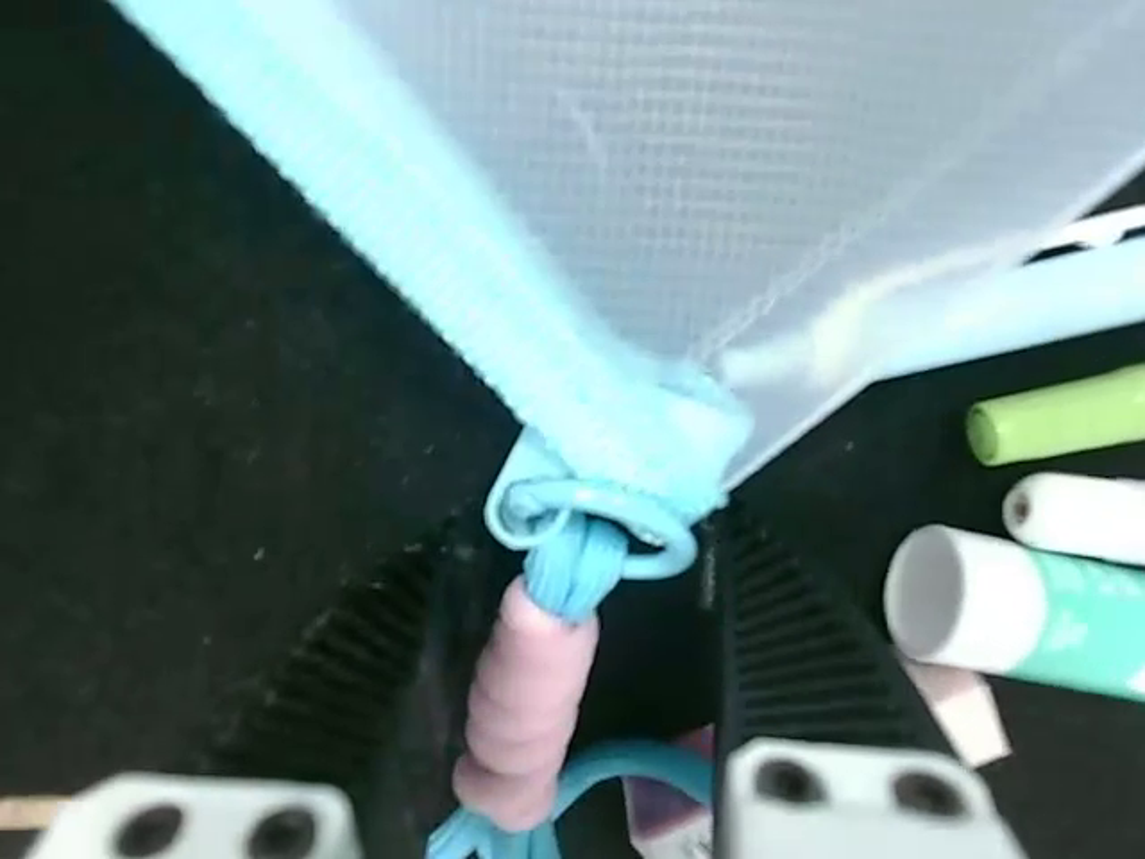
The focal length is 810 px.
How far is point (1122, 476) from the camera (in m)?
0.128
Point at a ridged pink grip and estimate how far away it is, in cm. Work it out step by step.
Pixel: (534, 666)
Opposite edges: (471, 693), (575, 721)
Apparent size = √((575 − 471)² + (721 − 693)²) = 108 px
True size ≈ 1.5 cm
Distance = focal length × true size / apparent size = 810 × 1.5 / 108 = 11.2 cm
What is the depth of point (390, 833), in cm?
8.4
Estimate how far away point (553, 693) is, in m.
0.110
